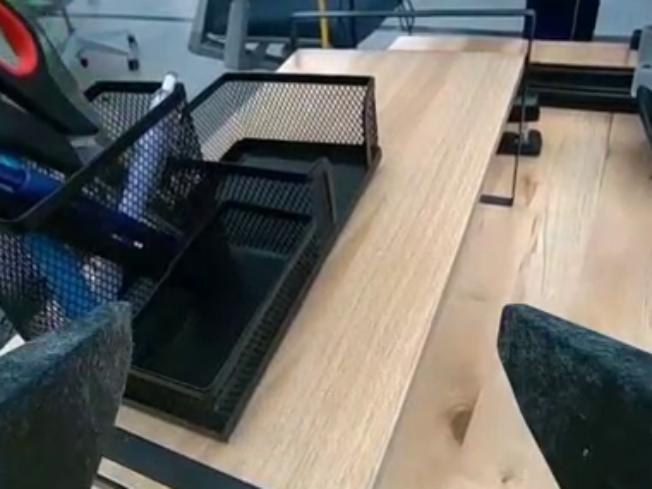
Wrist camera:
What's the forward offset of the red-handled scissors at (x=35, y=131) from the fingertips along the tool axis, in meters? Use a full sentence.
To be level with the red-handled scissors at (x=35, y=131), the gripper must still advance 0.110 m.
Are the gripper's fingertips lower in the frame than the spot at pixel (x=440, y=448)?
No.
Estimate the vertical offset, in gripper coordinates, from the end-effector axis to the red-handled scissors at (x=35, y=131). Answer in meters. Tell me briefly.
The gripper should go 0.021 m up.
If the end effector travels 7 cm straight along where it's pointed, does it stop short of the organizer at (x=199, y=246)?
Yes
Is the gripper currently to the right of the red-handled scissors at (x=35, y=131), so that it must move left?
Yes
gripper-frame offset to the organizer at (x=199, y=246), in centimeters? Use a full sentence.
Move the gripper 4.6 cm to the left, 4.5 cm down and 16.1 cm forward.
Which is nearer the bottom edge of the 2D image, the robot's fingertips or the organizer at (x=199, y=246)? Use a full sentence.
The robot's fingertips are closer to the bottom edge than the organizer at (x=199, y=246).
